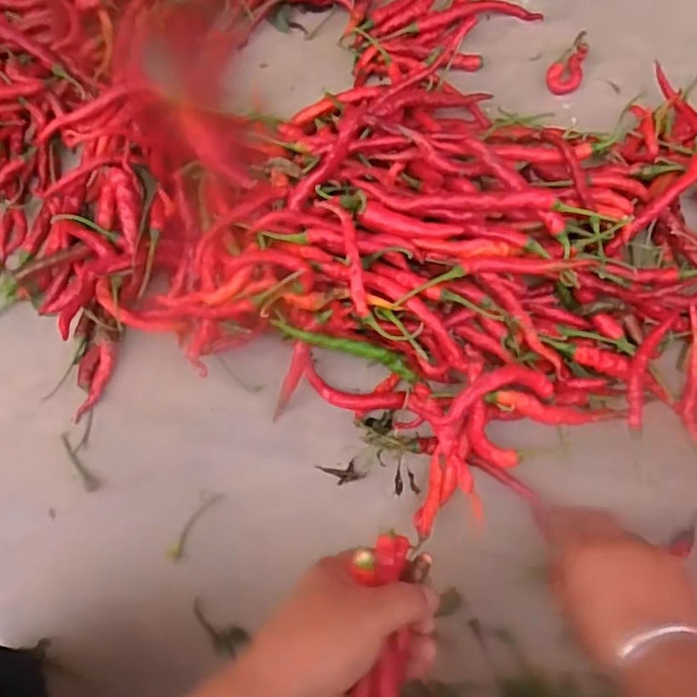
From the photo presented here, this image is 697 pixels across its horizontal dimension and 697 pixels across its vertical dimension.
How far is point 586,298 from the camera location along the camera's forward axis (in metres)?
0.525

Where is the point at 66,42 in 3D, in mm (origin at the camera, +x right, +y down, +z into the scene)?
(-245, -267, 583)

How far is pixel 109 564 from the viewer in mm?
486

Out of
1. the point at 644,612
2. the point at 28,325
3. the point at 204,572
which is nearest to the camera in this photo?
the point at 644,612

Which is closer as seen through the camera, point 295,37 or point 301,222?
point 301,222

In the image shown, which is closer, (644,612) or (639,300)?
(644,612)

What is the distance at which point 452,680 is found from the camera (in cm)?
46.2

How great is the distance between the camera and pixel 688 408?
1.683 ft

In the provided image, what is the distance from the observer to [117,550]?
48.9 cm

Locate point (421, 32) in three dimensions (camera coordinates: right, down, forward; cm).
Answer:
(6.8, -29.6, 62.8)

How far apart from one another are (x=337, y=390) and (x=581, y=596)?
0.734 feet

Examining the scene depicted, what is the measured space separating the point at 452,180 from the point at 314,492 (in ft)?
0.826

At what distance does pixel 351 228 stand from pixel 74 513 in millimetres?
293

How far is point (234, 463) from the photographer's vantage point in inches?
20.05

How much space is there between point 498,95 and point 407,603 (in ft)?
1.540

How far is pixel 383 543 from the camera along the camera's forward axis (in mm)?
390

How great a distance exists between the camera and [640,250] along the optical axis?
55.1 cm

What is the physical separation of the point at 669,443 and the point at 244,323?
342mm

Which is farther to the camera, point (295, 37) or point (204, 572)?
point (295, 37)

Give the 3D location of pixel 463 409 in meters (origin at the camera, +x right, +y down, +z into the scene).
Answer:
(0.079, 0.042, 0.460)

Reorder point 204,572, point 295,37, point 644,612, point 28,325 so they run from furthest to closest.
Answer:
point 295,37 → point 28,325 → point 204,572 → point 644,612

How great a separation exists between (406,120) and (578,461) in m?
0.311

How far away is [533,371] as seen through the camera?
0.474 meters
